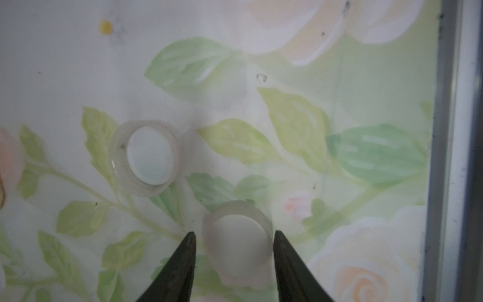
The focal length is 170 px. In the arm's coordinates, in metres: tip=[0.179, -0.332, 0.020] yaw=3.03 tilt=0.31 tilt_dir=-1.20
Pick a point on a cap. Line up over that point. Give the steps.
Cap: at (240, 250)
Spot straight below the gripper: (236, 241)
Gap right in the picture ≈ 0.002 m
Gap up in the picture ≈ -0.004 m
Picture right, in the arm's axes = (cos(yaw), sin(yaw)) = (cos(3.03), sin(3.03)) = (-0.994, 0.111)
Picture up, in the arm's axes = (-sin(yaw), cos(yaw)) = (-0.111, -0.994)
Move = gap right × picture right + gap up × picture up = 0.002 × (-0.994, 0.111) + (-0.004) × (-0.111, -0.994) = (-0.002, 0.004) m
Goal = tip + move = (0.179, -0.332) + (-0.002, 0.004) = (0.177, -0.328) m
Length of the move = √((-0.002)² + 0.004²) = 0.004 m
Lined up before moving (within 0.02 m)? 0.004 < 0.02, so yes
